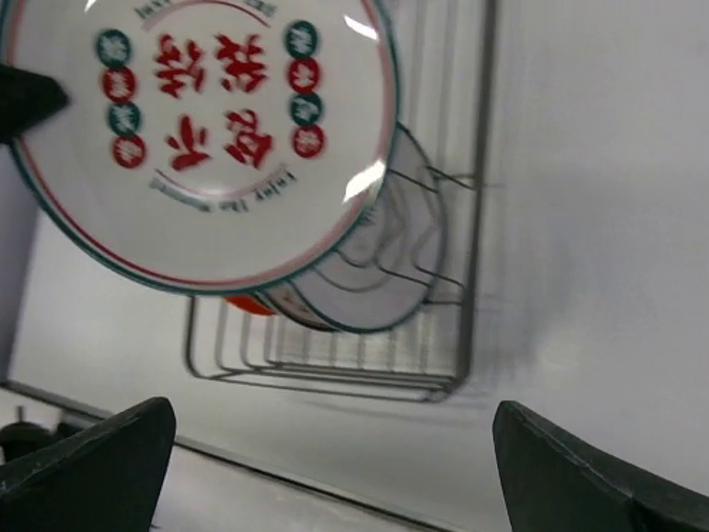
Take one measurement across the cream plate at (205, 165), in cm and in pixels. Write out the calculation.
Physical size ≈ 17.0 cm
Edge pixels: (15, 146), (389, 146)
Apparent size = 389 − 15 = 374 px
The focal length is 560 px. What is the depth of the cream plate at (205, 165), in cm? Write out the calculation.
Depth = focal length × physical size ÷ apparent size = 560 × 17.0 ÷ 374 = 25.5 cm
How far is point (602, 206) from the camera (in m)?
0.43
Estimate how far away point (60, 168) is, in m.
0.26
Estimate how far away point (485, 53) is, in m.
0.49
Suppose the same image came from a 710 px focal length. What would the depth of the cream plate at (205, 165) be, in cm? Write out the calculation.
Depth = focal length × physical size ÷ apparent size = 710 × 17.0 ÷ 374 = 32.3 cm
